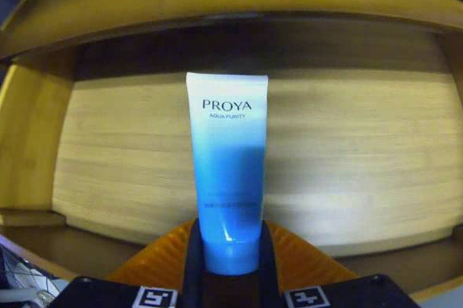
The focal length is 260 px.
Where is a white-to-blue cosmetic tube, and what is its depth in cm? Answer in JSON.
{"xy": [228, 97], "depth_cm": 11.9}
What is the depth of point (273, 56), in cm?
26.3
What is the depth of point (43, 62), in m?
0.23
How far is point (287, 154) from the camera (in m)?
0.23
